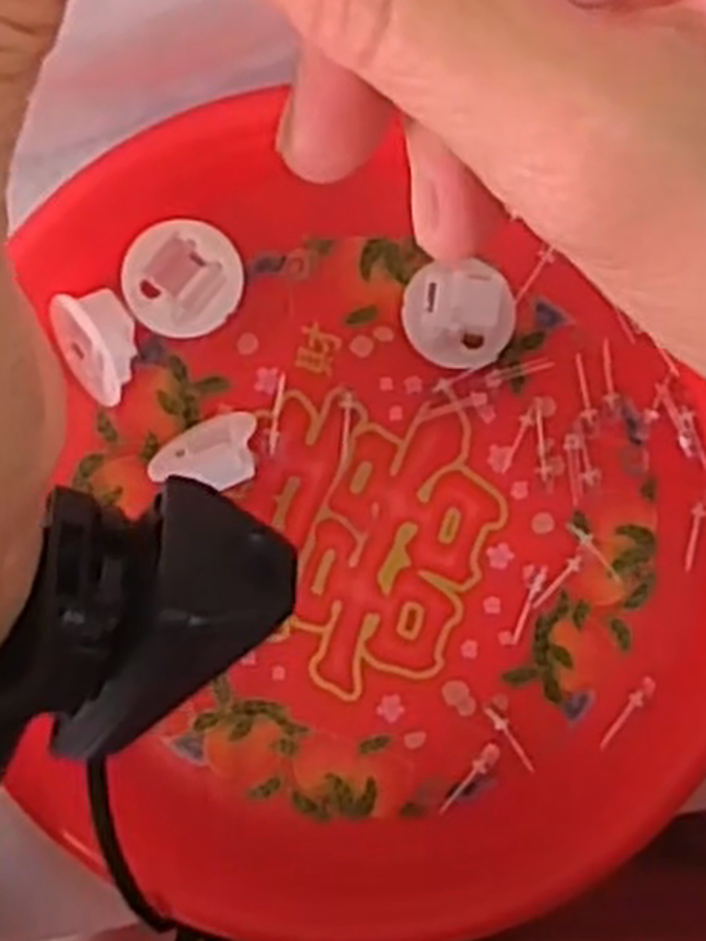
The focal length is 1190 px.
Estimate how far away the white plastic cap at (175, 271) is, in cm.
34.4
